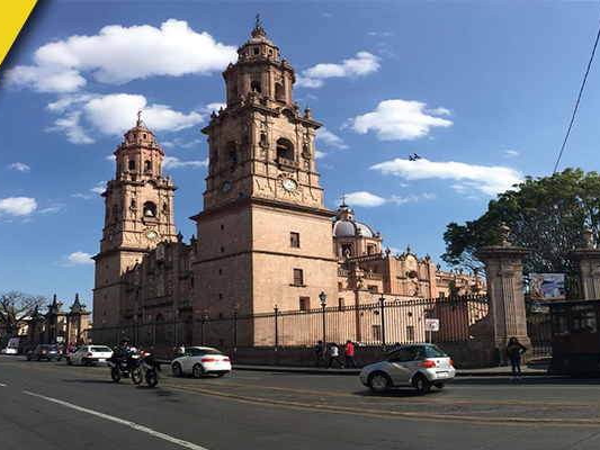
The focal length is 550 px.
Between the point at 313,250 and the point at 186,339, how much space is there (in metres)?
12.6

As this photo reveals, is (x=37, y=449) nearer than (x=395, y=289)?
Yes

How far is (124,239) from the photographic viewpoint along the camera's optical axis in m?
60.2

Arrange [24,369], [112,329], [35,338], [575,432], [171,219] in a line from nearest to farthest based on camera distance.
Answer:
[575,432], [24,369], [112,329], [171,219], [35,338]

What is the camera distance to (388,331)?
1738 inches

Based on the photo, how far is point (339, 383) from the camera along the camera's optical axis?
18.7m

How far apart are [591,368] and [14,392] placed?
1770 cm

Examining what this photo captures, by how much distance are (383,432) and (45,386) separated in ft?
45.1

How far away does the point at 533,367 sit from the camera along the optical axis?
67.6ft

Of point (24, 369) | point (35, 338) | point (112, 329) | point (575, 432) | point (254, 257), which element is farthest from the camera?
point (35, 338)

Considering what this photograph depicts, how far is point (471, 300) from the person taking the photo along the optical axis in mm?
22631

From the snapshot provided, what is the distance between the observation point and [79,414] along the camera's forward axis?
11652 mm

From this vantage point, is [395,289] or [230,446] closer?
[230,446]

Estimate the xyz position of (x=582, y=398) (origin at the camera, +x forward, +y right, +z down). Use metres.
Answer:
(11.07, 5.94, 3.66)

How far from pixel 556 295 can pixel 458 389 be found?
14113 millimetres

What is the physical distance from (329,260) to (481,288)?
3154 centimetres

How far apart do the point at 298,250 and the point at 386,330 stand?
1030 cm

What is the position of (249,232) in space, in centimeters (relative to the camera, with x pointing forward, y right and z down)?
(3783, -342, 50)

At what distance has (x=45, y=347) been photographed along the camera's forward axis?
1848 inches

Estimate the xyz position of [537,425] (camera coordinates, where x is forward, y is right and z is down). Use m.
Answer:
(8.33, 3.73, 3.16)

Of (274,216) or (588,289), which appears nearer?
(588,289)

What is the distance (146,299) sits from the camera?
54.0 metres

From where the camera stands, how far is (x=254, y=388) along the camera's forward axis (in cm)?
1650
